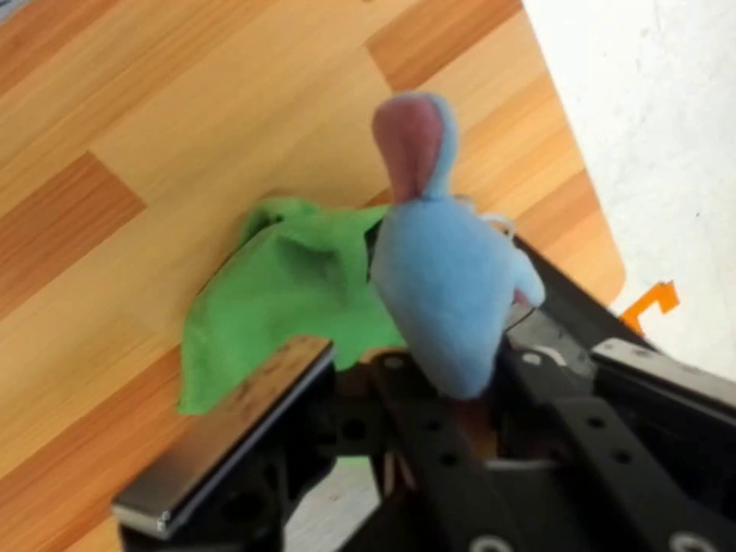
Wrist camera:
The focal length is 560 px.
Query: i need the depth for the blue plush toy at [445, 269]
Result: about 0.123 m
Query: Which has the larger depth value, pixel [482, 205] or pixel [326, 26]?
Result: pixel [482, 205]
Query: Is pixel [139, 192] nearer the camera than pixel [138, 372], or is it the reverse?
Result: pixel [139, 192]
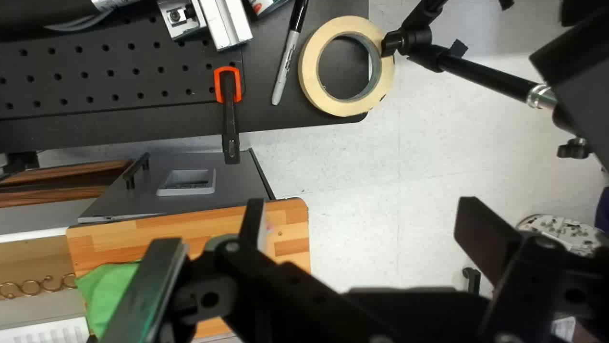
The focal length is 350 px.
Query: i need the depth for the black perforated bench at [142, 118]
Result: about 0.542 m
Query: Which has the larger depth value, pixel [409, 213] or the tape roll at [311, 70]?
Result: pixel [409, 213]
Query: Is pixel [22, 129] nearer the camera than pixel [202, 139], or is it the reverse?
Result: pixel [22, 129]
